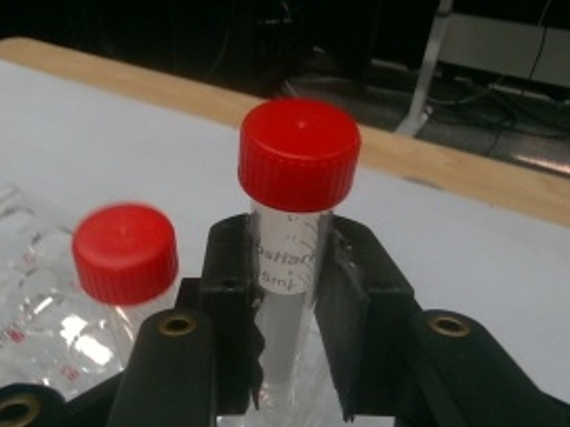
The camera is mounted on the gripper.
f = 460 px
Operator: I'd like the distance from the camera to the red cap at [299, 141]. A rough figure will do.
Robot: Somewhere near 0.06 metres.
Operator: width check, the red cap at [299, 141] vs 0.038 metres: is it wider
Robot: Nope.
